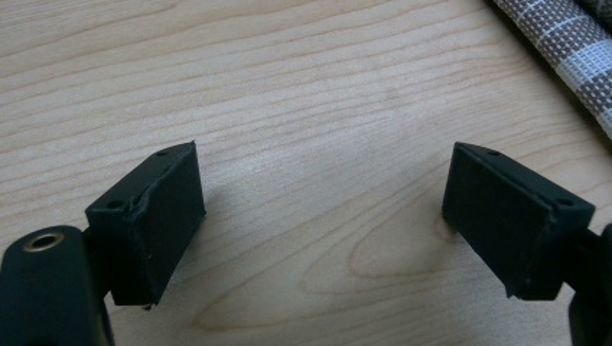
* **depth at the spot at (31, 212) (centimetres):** 10.3
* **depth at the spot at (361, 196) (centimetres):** 10.9
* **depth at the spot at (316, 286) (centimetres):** 9.7
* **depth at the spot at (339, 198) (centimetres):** 10.8
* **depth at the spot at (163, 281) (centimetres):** 7.4
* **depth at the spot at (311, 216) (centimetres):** 10.5
